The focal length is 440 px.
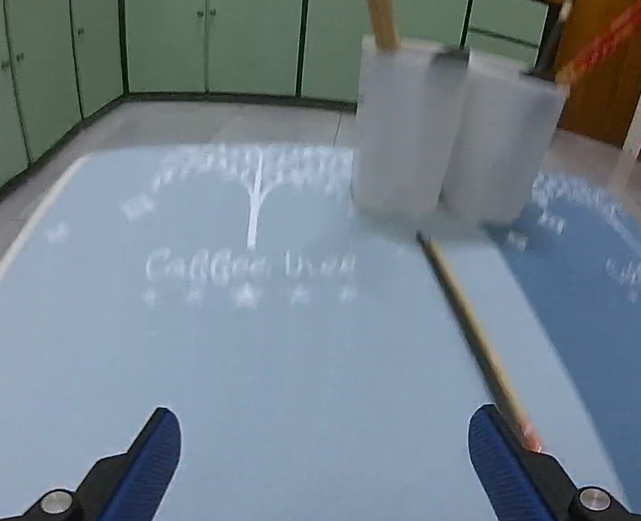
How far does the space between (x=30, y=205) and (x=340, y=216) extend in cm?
137.0

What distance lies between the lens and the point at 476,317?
24.1 cm

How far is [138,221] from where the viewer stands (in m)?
0.295

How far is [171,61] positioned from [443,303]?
2.173m

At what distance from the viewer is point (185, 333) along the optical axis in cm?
21.9

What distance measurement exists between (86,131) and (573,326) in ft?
6.784

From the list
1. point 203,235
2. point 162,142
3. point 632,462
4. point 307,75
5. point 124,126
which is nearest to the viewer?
point 632,462

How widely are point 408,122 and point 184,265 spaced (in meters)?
0.171

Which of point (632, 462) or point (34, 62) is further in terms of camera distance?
point (34, 62)

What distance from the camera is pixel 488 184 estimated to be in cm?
31.3

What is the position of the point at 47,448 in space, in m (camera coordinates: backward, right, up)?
(-0.155, -0.122, -0.081)

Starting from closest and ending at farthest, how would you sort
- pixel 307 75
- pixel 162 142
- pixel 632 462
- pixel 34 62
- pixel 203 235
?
pixel 632 462
pixel 203 235
pixel 34 62
pixel 162 142
pixel 307 75

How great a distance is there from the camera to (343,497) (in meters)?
0.156

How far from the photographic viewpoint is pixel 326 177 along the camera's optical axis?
36.5cm

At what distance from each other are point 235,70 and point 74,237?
6.427 ft

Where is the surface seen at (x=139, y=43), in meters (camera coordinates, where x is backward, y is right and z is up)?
(-1.912, -0.916, 1.122)

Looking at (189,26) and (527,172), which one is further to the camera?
(189,26)

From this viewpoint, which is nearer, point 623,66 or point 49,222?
point 49,222

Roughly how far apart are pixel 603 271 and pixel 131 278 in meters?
0.345

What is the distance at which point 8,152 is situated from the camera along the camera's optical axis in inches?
48.81

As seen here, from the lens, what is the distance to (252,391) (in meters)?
0.194

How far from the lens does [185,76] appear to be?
6.628ft

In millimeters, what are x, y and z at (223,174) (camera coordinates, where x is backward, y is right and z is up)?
(-356, -81, 72)
